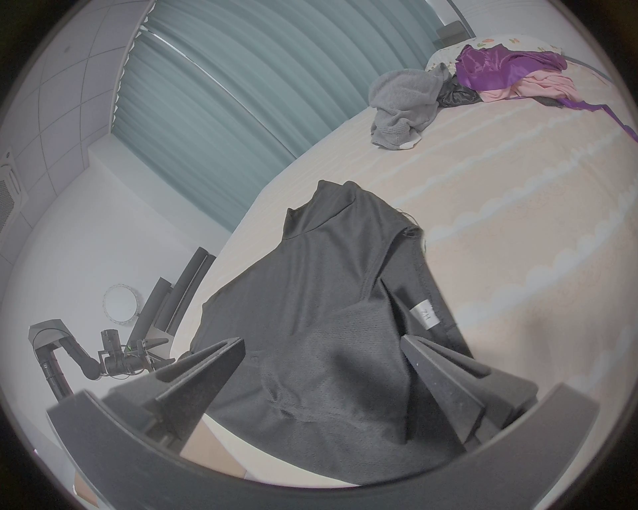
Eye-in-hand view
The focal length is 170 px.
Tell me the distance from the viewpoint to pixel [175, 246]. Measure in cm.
188.6 centimeters

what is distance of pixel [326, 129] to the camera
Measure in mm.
1264 millimeters

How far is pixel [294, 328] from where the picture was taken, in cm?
18.5 centimeters

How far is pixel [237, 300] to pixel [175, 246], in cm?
232.0 centimeters

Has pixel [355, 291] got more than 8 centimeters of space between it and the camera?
yes

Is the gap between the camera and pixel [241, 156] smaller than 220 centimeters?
yes

